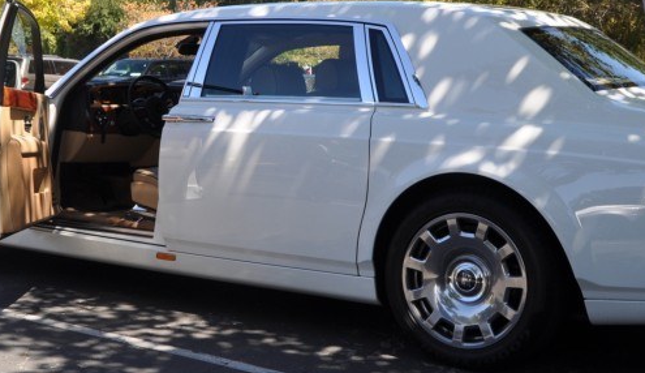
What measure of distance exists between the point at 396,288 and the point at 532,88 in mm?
1199

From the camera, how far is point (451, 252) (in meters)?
5.02

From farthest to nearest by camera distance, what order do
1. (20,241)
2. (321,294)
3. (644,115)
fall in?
1. (20,241)
2. (321,294)
3. (644,115)

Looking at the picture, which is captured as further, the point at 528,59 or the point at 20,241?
the point at 20,241

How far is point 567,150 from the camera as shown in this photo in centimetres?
469

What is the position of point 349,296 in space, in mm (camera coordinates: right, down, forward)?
(143, 570, 5382)

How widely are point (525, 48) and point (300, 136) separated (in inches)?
49.4

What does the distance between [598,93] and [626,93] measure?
25 centimetres

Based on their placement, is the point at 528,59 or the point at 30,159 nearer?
the point at 528,59

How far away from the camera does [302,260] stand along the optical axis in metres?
5.49

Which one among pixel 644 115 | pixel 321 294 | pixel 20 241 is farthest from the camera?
pixel 20 241

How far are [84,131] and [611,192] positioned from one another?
3920mm

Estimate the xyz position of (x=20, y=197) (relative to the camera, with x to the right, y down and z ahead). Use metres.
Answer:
(-1.76, 0.06, 6.12)

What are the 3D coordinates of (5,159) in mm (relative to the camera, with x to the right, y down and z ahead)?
(-1811, -155, 6011)

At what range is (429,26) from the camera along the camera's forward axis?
17.5 ft

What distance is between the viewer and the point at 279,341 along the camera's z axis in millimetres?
5650

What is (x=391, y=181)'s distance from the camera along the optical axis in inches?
202

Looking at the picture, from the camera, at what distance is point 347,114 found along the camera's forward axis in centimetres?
539

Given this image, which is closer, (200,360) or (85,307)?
(200,360)

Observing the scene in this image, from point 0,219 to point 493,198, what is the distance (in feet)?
9.26

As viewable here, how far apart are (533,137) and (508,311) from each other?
83cm

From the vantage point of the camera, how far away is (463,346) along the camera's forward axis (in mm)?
5036

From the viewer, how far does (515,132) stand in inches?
192
